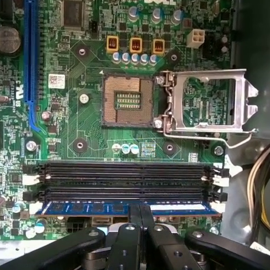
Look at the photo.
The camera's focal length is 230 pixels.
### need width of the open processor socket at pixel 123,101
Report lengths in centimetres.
4.1 cm

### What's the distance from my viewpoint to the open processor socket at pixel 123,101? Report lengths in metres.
0.187 m

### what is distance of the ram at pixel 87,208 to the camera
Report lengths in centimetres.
17.6 cm

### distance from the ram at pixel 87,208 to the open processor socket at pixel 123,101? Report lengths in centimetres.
8.9 cm

